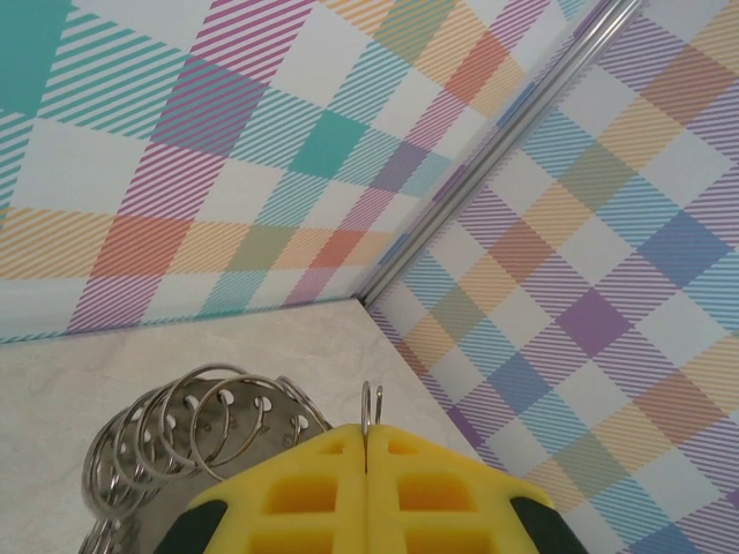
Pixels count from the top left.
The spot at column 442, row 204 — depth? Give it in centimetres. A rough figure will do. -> 89 centimetres.
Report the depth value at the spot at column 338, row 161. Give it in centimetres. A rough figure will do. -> 60 centimetres.
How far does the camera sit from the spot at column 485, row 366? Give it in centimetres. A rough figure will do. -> 88 centimetres.
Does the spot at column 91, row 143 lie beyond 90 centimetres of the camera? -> No.
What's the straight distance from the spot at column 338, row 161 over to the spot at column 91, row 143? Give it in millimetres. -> 301 millimetres.
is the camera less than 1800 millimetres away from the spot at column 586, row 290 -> Yes.
